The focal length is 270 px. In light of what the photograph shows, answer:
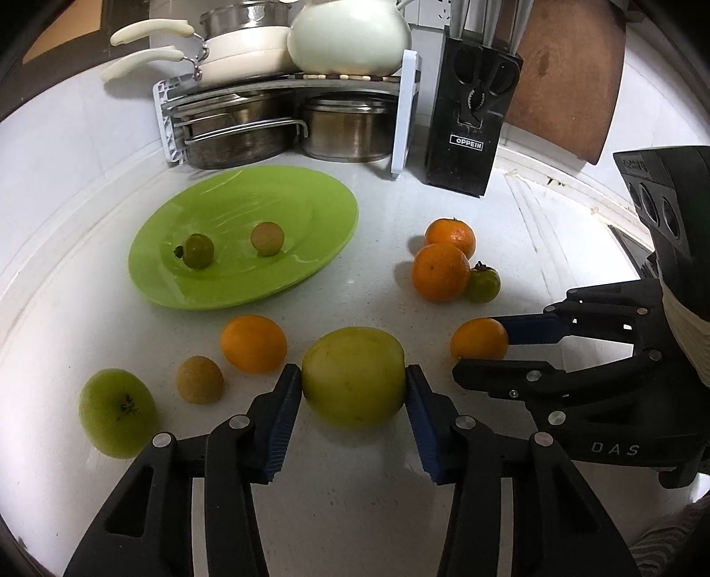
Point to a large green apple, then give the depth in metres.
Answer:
(353, 377), 0.103 metres

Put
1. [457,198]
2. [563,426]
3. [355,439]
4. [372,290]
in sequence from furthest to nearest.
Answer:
[457,198] → [372,290] → [355,439] → [563,426]

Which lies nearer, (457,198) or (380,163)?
(457,198)

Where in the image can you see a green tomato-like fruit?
(482, 284)

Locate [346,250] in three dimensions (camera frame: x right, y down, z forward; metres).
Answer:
(-0.005, -0.042, 0.224)

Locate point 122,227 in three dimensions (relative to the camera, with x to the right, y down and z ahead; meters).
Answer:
(-0.299, -0.096, 0.251)

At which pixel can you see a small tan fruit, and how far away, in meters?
(267, 238), 0.195 meters

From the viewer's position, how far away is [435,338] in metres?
0.171

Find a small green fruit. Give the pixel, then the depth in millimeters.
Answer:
(199,250), 182 millimeters

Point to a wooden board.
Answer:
(572, 75)

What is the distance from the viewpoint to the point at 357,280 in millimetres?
201

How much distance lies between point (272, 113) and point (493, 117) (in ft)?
0.973

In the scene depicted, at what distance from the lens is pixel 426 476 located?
115mm

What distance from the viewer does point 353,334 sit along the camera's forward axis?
0.116 meters

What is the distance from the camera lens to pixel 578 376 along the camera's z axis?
78 mm

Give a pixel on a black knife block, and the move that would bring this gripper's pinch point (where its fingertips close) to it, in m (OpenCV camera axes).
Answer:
(470,129), offset (0.141, -0.239, 0.126)

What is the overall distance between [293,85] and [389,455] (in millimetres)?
362

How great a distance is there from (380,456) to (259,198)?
0.266 m

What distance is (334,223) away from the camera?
0.733ft

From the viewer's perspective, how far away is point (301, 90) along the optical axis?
0.336m

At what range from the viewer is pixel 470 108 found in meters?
0.236

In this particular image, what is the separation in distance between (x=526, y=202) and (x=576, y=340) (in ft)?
0.827

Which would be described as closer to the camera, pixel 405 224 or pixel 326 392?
pixel 326 392
